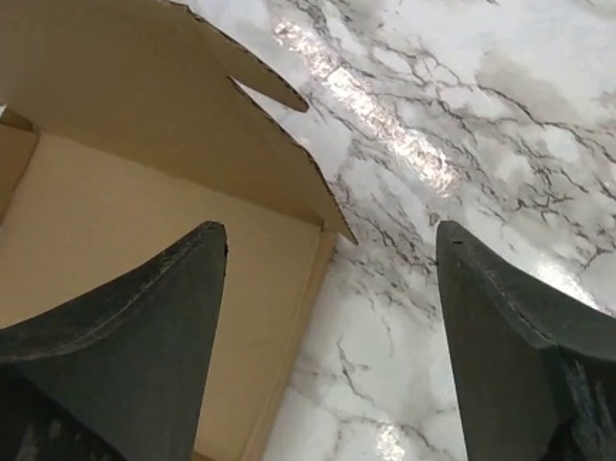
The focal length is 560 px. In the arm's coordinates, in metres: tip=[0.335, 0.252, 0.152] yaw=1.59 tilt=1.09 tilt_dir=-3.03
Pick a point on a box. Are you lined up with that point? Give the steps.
Box: pixel (110, 92)
Where the gripper would land, going straight down: (391, 255)
Offset right in the image ≈ -0.084 m
Offset up in the image ≈ 0.054 m
Image right, in the arm's axes = (cos(yaw), sin(yaw)) = (cos(1.59), sin(1.59)) = (-0.019, 1.000)
Image up, in the arm's axes = (-sin(yaw), cos(yaw)) = (-1.000, -0.019)
Move = offset right * image right + offset up * image up = -0.084 * (-0.019, 1.000) + 0.054 * (-1.000, -0.019) = (-0.052, -0.085) m
New position = tip + move = (0.335, 0.252) + (-0.052, -0.085) = (0.283, 0.167) m
Length of the move = sqrt((-0.052)^2 + (-0.085)^2) = 0.100 m
Lined up (within 0.02 m)? 0.100 >= 0.02, so no
